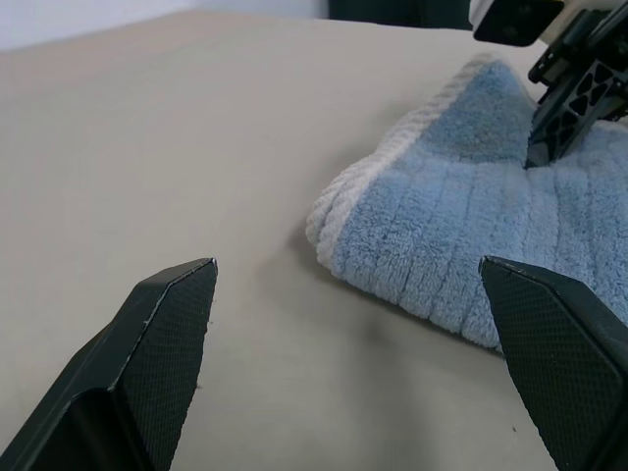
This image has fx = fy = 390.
Could you estimate how far the point at [198, 282] is from the camera? A rough figure will do.
The point at [198, 282] lies at roughly 91 millimetres from the camera.
Could you estimate how far the point at [618, 227] is from the camera? A rough figure will do.
The point at [618, 227] lies at roughly 132 millimetres from the camera.
Could you estimate how far the point at [563, 96] is from the camera? A rough figure will do.
The point at [563, 96] lies at roughly 193 millimetres from the camera.
Could you estimate how far the point at [526, 273] is from the camera? A rough figure will do.
The point at [526, 273] lies at roughly 82 millimetres from the camera.
